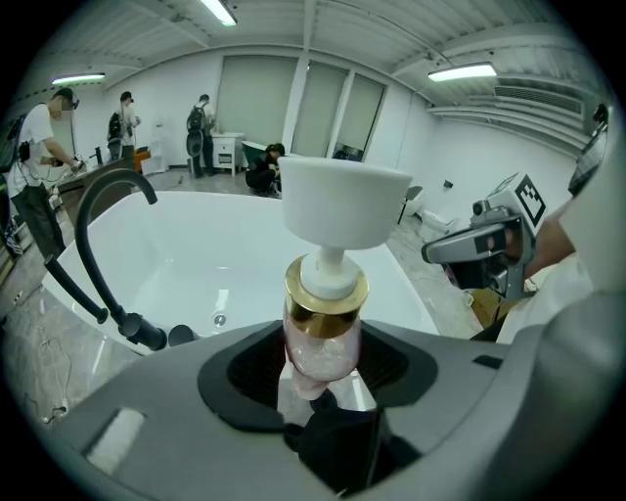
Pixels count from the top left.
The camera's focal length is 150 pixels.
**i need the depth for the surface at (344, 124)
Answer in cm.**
260.2cm

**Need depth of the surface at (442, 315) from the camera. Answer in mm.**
1118mm

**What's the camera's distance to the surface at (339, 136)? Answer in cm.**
276.3cm

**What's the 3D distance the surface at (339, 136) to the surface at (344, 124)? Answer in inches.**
11.1in

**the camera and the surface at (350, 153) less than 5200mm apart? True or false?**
True

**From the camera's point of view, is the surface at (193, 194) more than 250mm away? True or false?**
True

